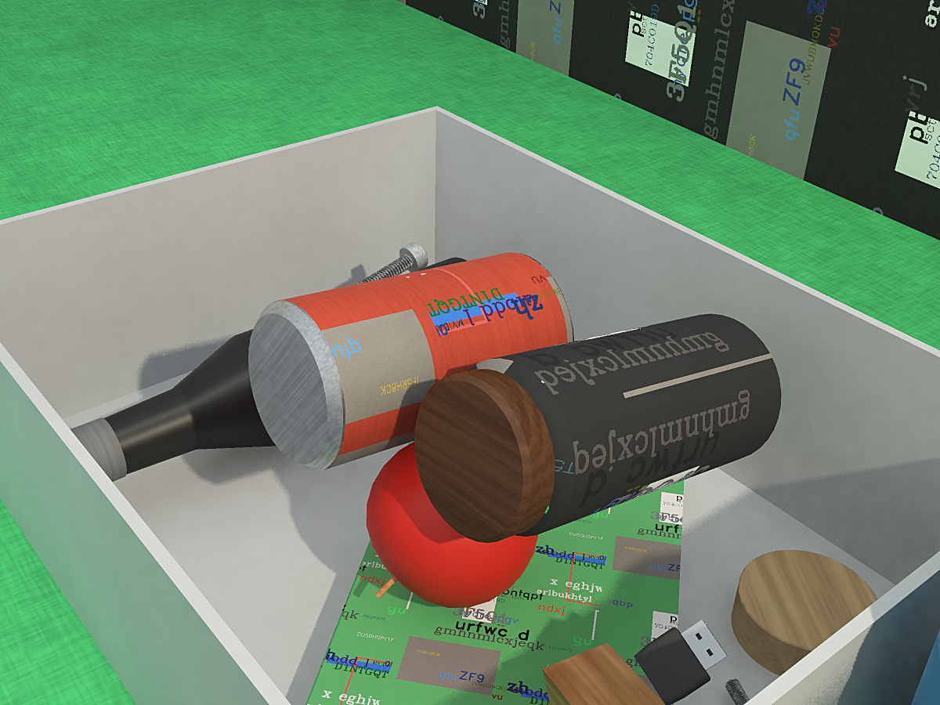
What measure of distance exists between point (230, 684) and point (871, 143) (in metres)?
0.665

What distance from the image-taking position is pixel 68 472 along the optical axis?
382mm

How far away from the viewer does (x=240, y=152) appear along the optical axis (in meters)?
0.881

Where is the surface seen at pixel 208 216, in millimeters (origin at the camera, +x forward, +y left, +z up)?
(575, 139, 72)

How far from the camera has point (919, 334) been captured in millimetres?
674

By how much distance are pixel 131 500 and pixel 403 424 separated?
186 mm

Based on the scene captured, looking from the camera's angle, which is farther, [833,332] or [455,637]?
[833,332]

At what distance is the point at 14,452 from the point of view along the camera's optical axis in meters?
0.453

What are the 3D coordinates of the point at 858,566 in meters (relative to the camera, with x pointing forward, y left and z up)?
(0.497, -0.178, -0.098)

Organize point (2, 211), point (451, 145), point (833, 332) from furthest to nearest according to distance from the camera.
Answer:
1. point (2, 211)
2. point (451, 145)
3. point (833, 332)

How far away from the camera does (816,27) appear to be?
0.810 meters

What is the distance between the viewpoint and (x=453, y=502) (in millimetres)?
377

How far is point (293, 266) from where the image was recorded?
0.627 meters

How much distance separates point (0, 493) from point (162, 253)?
0.144m

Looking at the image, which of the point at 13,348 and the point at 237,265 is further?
the point at 237,265

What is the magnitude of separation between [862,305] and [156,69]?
69.7 centimetres

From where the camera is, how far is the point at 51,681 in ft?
1.426
